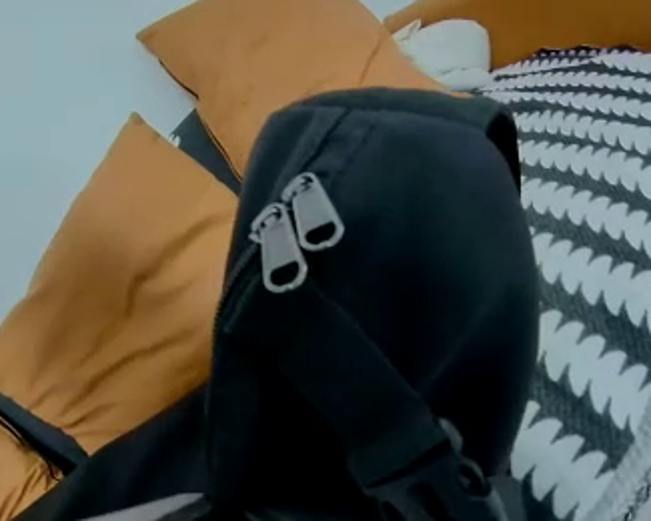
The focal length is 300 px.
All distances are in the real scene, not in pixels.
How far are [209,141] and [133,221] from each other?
0.727ft

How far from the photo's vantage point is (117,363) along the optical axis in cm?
33.0

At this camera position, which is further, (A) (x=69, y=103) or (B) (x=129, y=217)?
(A) (x=69, y=103)

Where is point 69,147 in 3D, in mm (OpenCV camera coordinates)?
(-451, -250, 447)

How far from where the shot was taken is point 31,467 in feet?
0.954

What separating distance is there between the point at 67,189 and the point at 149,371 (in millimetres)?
406

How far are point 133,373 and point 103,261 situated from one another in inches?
6.47

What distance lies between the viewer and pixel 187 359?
1.155 ft

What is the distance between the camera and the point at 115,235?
0.356 m

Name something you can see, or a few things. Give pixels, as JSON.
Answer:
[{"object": "strap", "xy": [369, 375]}, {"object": "buckle", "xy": [437, 479]}]

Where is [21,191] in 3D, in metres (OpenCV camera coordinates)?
(-0.545, -0.177, 0.401)

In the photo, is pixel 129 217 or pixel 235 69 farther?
pixel 235 69

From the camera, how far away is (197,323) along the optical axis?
36.9 centimetres

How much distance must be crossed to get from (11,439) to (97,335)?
35.7 centimetres

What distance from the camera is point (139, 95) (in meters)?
0.507

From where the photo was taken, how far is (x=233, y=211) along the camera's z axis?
1.465 feet

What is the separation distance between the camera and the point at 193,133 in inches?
20.74
